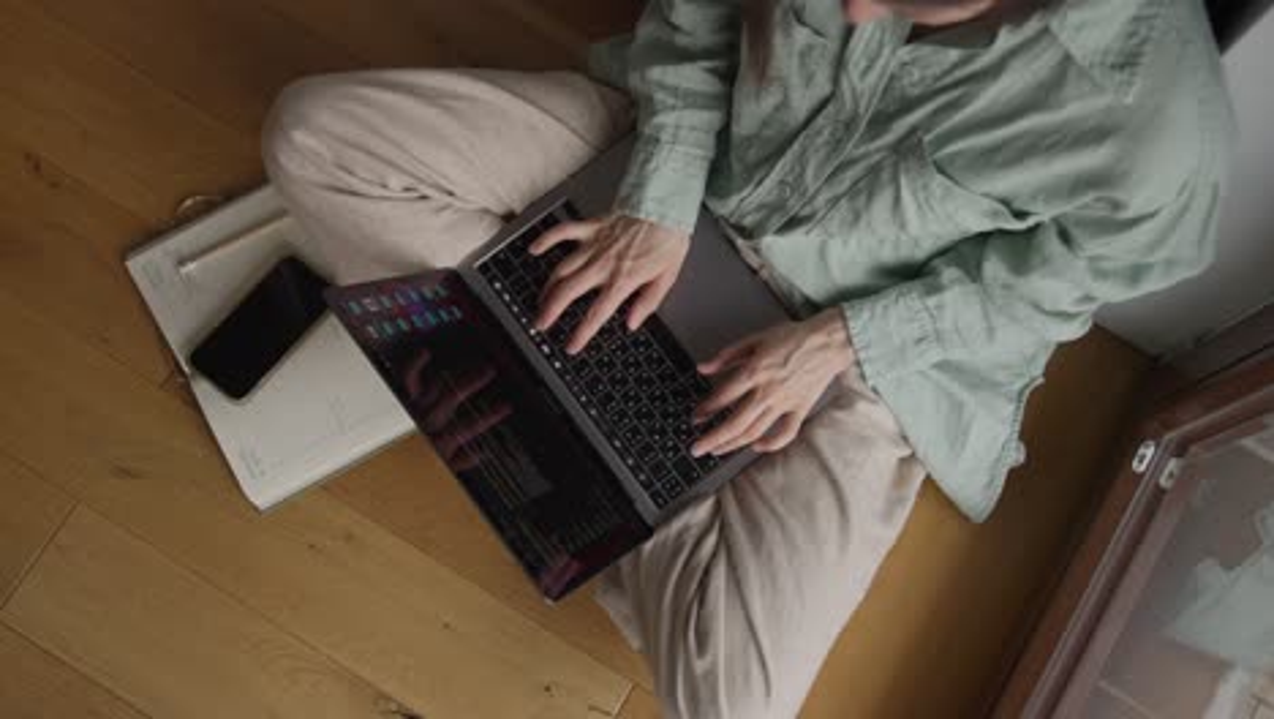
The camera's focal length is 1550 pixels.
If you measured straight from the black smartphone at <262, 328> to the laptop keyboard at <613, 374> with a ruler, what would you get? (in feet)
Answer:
~1.4 feet
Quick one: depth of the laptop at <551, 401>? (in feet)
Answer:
Around 4.5 feet.
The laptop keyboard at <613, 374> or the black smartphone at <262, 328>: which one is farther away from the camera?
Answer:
That's the black smartphone.
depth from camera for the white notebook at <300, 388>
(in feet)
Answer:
I'd estimate 5.2 feet.
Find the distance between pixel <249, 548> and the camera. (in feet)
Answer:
Around 5.1 feet.
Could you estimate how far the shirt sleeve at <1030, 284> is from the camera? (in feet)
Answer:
Depth: 4.1 feet.
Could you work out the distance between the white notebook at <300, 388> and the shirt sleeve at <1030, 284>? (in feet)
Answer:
Somewhere around 2.4 feet.
